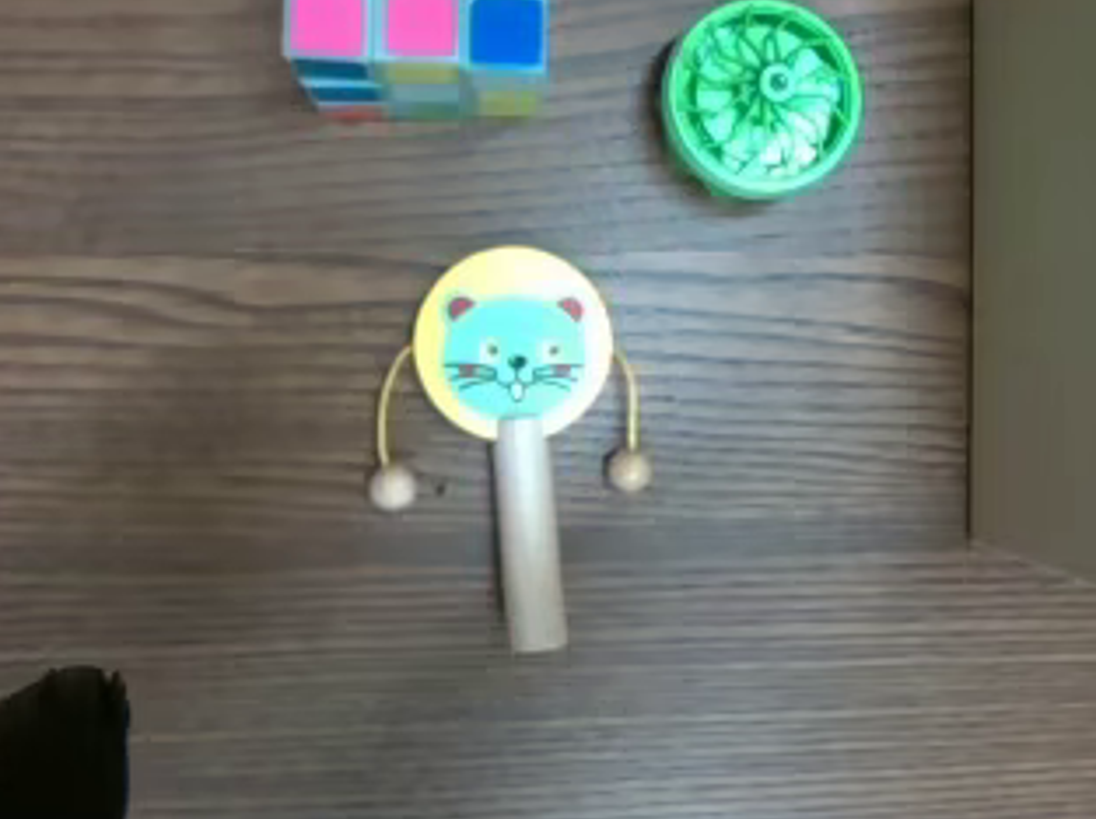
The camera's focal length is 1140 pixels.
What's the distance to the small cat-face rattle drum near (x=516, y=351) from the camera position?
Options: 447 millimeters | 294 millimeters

294 millimeters

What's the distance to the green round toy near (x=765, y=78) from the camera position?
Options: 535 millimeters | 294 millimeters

294 millimeters

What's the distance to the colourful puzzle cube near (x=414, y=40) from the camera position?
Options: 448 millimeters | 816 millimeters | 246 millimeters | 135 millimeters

246 millimeters

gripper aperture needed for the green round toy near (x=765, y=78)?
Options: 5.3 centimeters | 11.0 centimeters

5.3 centimeters

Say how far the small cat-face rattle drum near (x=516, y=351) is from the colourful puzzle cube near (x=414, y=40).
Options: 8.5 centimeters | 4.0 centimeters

8.5 centimeters

